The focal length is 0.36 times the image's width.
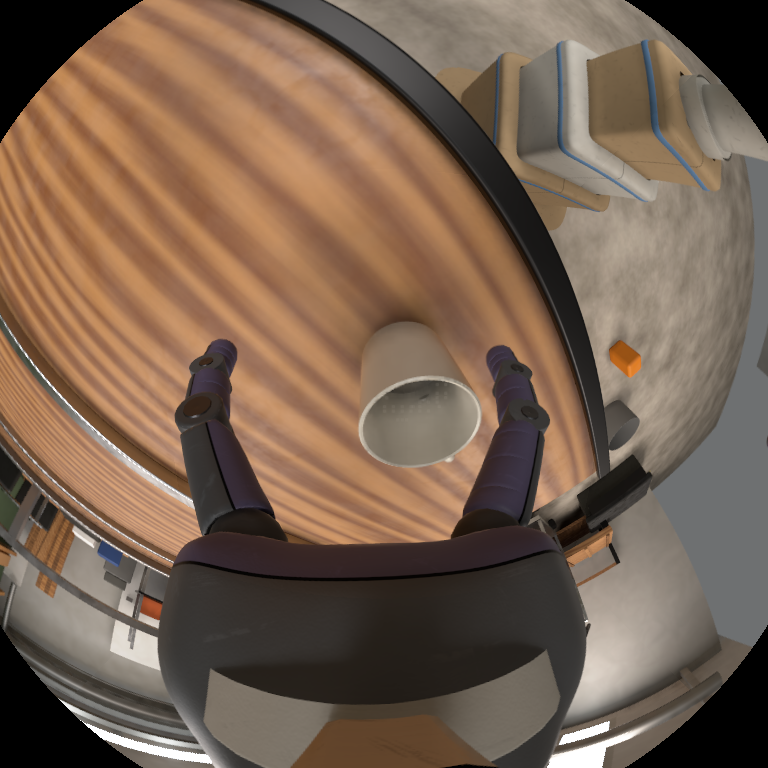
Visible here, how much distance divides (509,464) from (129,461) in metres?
0.532

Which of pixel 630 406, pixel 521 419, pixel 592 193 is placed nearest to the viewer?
pixel 521 419

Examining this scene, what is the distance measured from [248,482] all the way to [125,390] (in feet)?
1.267

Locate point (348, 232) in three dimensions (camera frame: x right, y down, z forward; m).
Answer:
(-0.029, -0.124, 0.199)

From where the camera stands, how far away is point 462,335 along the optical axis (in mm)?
262

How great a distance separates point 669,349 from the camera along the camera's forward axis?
125.6 cm

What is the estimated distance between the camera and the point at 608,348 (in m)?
1.217

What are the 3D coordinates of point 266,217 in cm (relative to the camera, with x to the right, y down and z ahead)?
(-9.8, -13.8, 18.3)

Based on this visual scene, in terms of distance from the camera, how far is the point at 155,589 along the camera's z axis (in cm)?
218.1

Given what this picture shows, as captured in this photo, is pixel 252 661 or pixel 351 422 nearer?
pixel 252 661

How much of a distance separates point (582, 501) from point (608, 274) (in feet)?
7.769

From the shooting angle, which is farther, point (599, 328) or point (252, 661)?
point (599, 328)

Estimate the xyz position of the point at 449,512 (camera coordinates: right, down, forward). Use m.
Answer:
(0.125, 0.245, 0.472)

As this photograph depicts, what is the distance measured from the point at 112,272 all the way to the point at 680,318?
105.04 inches

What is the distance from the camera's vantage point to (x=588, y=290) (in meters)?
1.015

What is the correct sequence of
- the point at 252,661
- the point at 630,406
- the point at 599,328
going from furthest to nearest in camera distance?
the point at 630,406 > the point at 599,328 > the point at 252,661

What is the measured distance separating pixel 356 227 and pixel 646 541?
15.580ft

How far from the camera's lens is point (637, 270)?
0.936 metres

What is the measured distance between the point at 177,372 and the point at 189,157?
0.764 feet

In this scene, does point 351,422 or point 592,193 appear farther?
point 592,193

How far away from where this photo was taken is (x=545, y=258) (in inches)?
7.89

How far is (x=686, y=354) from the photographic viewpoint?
130.1cm

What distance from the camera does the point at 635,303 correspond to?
1050mm
